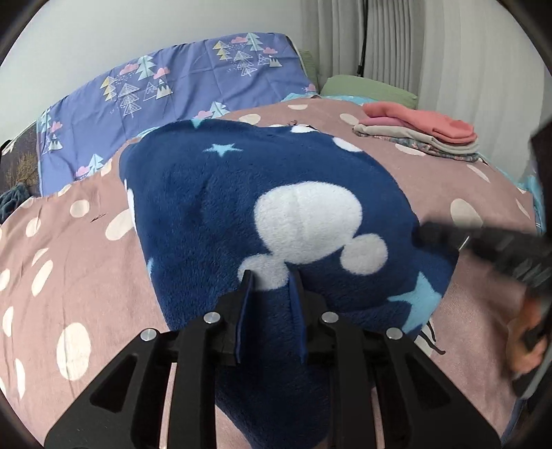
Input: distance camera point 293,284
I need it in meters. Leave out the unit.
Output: 0.097
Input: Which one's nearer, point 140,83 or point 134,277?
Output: point 134,277
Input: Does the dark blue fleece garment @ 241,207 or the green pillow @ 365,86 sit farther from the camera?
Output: green pillow
